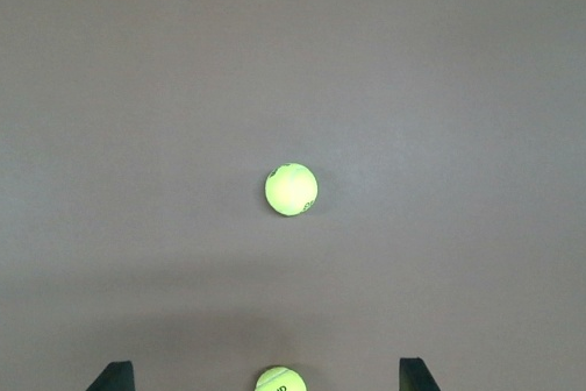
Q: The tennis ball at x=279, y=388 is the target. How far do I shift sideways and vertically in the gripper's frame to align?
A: 0.7 cm to the left, 21.3 cm down
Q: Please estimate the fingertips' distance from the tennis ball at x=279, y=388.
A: 42.6 cm
